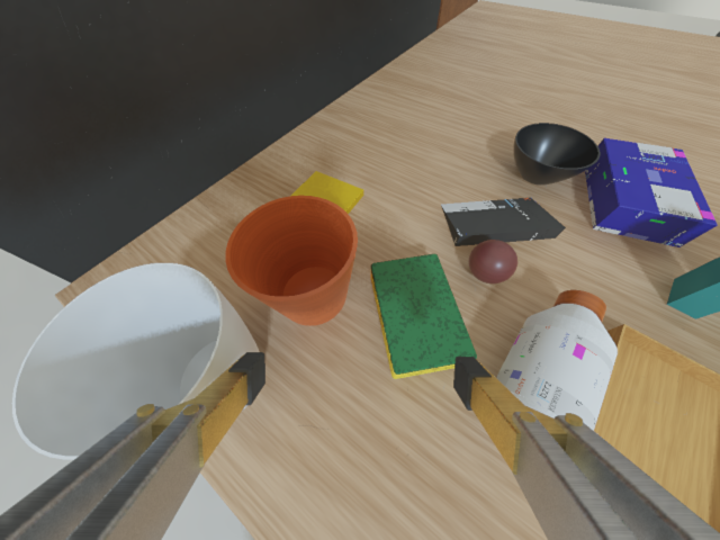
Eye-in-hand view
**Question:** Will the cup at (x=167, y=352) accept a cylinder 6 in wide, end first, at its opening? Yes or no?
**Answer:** no

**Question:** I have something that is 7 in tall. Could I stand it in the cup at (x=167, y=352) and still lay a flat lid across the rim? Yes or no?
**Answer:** no

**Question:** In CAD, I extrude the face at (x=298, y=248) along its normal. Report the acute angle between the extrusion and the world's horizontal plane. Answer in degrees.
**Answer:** 10°

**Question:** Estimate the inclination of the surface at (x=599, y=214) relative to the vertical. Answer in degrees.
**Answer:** 0°

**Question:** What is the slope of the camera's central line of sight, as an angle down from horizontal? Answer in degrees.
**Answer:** 59°

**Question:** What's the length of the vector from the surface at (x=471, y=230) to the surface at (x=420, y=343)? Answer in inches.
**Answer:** 5 in

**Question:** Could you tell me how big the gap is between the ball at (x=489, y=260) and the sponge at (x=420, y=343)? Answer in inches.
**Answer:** 1 in

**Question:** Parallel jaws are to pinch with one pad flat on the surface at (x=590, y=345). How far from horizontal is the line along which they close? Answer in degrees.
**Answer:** 86°

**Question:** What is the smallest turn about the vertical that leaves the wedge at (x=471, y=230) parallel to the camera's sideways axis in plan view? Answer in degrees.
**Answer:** 5°

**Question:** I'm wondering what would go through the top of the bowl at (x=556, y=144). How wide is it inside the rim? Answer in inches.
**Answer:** 3 in

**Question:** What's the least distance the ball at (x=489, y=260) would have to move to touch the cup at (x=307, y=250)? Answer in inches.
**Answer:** 4 in

